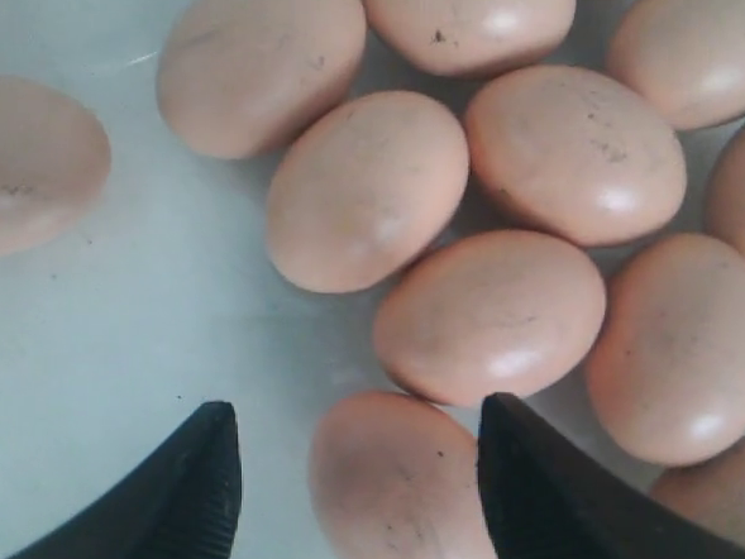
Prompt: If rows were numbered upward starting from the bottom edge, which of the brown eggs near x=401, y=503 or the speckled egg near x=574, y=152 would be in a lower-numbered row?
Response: The brown eggs

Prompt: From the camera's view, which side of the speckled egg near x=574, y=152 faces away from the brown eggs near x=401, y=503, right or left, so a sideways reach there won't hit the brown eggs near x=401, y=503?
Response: Right

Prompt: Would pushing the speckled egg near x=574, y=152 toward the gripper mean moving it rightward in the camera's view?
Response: No

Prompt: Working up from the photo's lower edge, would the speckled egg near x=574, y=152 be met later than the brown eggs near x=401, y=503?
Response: Yes

